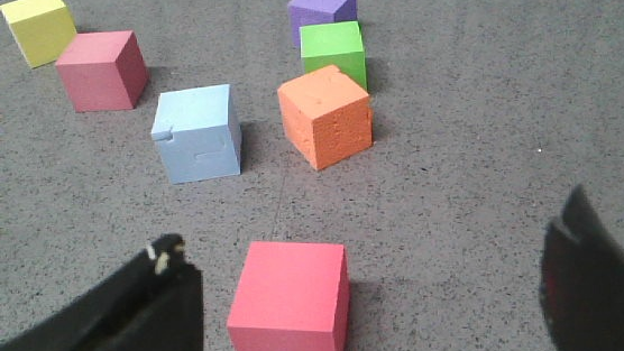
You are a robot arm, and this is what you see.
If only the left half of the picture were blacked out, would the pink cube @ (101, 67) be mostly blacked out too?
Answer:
yes
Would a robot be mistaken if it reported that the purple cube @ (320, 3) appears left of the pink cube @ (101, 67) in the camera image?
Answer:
yes
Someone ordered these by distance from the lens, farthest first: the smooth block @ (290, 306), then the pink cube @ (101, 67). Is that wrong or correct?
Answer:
wrong
